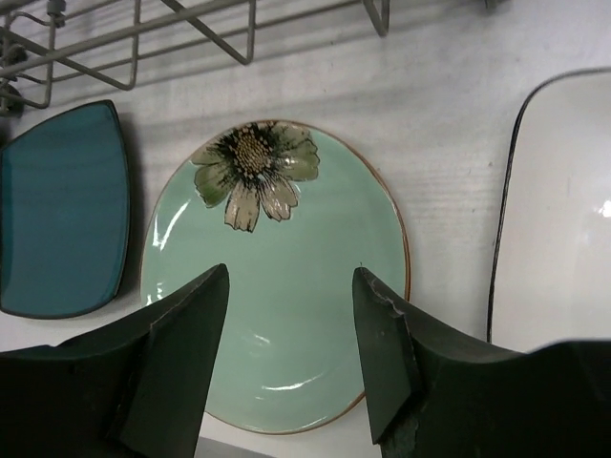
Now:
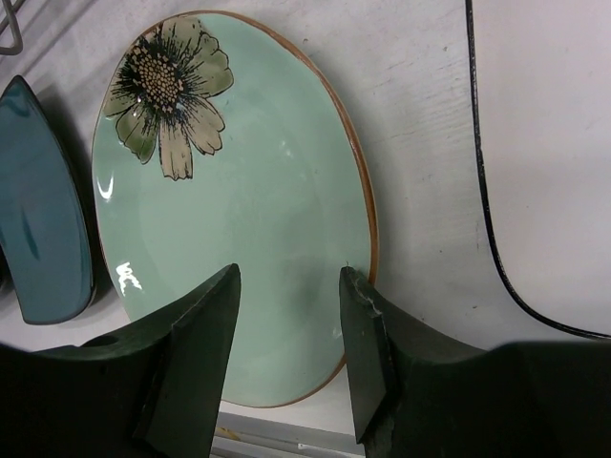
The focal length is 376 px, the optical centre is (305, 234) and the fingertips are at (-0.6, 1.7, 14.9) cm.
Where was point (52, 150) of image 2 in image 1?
[114, 164]
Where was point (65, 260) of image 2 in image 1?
[88, 262]
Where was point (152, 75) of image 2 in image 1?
[247, 148]
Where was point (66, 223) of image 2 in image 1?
[104, 229]
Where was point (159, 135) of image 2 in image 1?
[233, 191]
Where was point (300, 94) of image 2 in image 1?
[372, 206]
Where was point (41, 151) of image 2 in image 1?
[102, 162]
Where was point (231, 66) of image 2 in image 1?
[319, 167]
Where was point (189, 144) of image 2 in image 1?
[259, 207]
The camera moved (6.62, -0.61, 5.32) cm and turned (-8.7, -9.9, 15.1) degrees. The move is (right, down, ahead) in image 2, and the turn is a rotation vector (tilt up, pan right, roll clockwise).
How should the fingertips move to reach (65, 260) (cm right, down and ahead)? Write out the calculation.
Same point in image 1: (88, 262)
Lens distortion: small
With the camera's turn undone = (88, 262) rotated by (8.7, 9.9, -15.1) degrees = (175, 248)
Disparity in x = 175 − 65 = 110 px
Pixels from centre = 175 − 305 = -130 px
Depth = (focal length × move right − pixels from centre × move ahead) ÷ disparity = (376 × 6.62 − (-130) × 5.32) ÷ 110 = (2489.12 − (-691.6)) ÷ 110 = 3180.72 ÷ 110 = 28.9 cm
Right of the camera ≈ -18.8 cm
Down from the camera ≈ 2.1 cm
Offset = (right, down, depth) − fingertips = (-18.8, 2.1, 28.9) − (-0.6, 1.7, 14.9) = (-18.2, 0.4, 14.0) cm
Is that point where the fingertips would close? no
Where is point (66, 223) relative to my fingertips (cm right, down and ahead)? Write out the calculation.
Same point in image 1: (104, 229)
Lens distortion: small
With the camera's turn undone = (104, 229) rotated by (8.7, 9.9, -15.1) degrees = (178, 215)
Disparity in x = 178 − 66 = 112 px
Pixels from centre = 178 − 305 = -127 px
Depth = (focal length × move right − pixels from centre × move ahead) ÷ disparity = (376 × 6.62 − (-127) × 5.32) ÷ 112 = (2489.12 − (-675.64)) ÷ 112 = 3164.76 ÷ 112 = 28.3 cm
Right of the camera ≈ -18.3 cm
Down from the camera ≈ -0.8 cm
Offset = (right, down, depth) − fingertips = (-18.3, -0.8, 28.3) − (-0.6, 1.7, 14.9) = (-17.7, -2.5, 13.4) cm
Is that point where the fingertips would close? no
